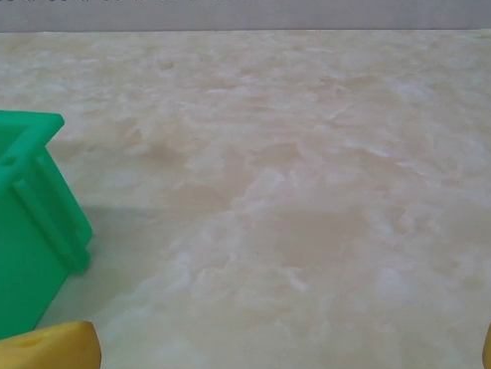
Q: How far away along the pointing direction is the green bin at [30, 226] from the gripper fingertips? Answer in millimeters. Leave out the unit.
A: 80
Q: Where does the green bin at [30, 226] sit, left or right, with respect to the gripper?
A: left
